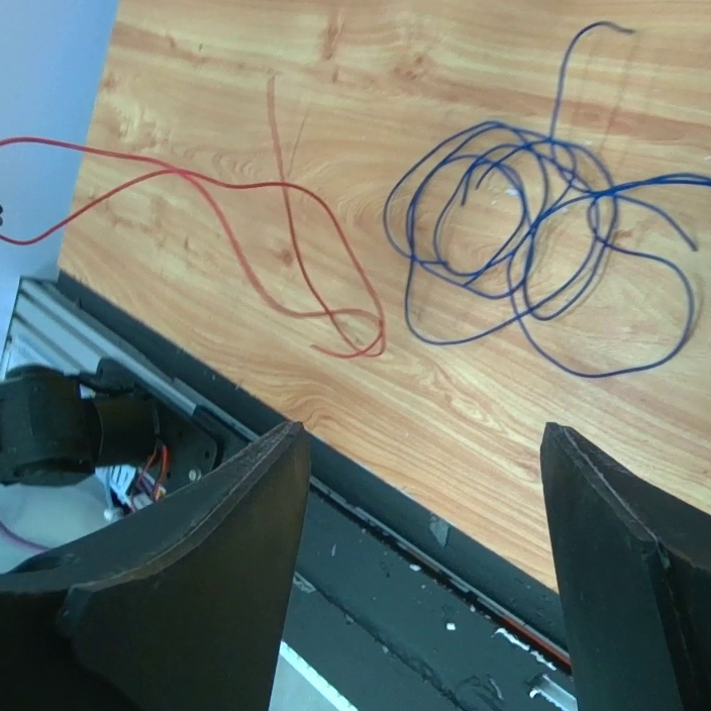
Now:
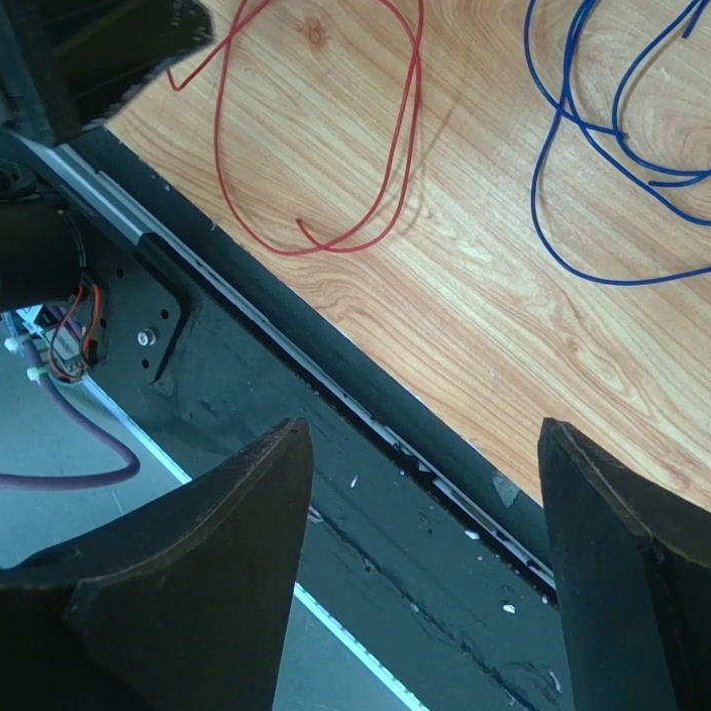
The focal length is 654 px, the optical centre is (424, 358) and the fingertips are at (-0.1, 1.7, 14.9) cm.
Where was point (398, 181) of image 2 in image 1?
[339, 327]
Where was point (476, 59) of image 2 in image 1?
[368, 247]
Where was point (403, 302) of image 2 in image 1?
[349, 402]
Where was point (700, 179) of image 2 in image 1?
[482, 270]
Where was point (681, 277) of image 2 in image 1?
[493, 331]
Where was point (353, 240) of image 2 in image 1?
[319, 371]
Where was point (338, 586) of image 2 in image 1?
[326, 645]
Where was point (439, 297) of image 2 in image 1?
[369, 391]
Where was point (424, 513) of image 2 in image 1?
[382, 561]
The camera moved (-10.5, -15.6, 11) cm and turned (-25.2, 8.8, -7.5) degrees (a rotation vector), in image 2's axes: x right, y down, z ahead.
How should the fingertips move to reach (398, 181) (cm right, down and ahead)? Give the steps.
Same point in image 1: (339, 327)
Lens distortion: small
Corrected for the turn = (339, 327) rotated by (25.2, -8.8, 7.5) degrees = (240, -16)
Shift in y = -16 - 181 = -197 px
Pixels from centre = -16 - 358 = -374 px
Depth = (focal length × move down - pixels from centre × move ahead) / shift = (654 × (-15.6) - (-374) × 11) / (-197) = (-10202.4 - (-4114)) / (-197) = -6088.4 / (-197) = 30.9 cm
Right of the camera = (x - centre x) × depth / focal length = (398 - 424) × 30.9 / 654 = -1.2 cm
Down from the camera = (y - centre y) × depth / focal length = (181 - 358) × 30.9 / 654 = -8.4 cm
From the fingertips = (right, down, depth) - fingertips = (-1.2, -8.4, 30.9) - (-0.1, 1.7, 14.9) = (-1.1, -10.1, 16.0) cm
Between the fingers? no
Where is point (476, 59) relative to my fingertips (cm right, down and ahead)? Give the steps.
Same point in image 1: (368, 247)
Lens distortion: small
Corrected for the turn = (368, 247) rotated by (25.2, -8.8, 7.5) degrees = (281, -122)
Shift in x = 281 - 476 = -195 px
Pixels from centre = 281 - 424 = -143 px
Depth = (focal length × move right - pixels from centre × move ahead) / shift = (654 × (-10.5) - (-143) × 11) / (-195) = (-6867 - (-1573)) / (-195) = -5294 / (-195) = 27.1 cm
Right of the camera = (x - centre x) × depth / focal length = (476 - 424) × 27.1 / 654 = 2.2 cm
Down from the camera = (y - centre y) × depth / focal length = (59 - 358) × 27.1 / 654 = -12.4 cm
From the fingertips = (right, down, depth) - fingertips = (2.2, -12.4, 27.1) - (-0.1, 1.7, 14.9) = (2.3, -14.1, 12.2) cm
Between the fingers? no
